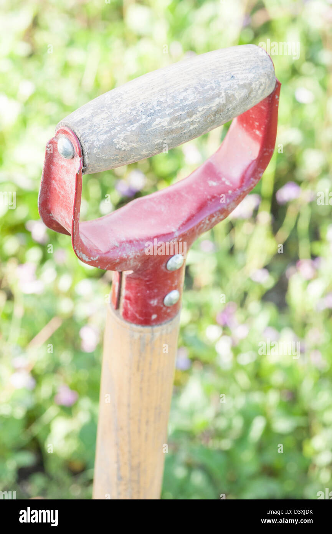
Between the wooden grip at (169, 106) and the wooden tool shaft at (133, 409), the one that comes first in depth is the wooden grip.
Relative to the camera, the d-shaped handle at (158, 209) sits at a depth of 16.3 inches.
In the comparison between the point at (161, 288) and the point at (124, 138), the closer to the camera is the point at (124, 138).
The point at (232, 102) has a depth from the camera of 14.9 inches.
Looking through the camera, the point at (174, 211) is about 16.2 inches away.
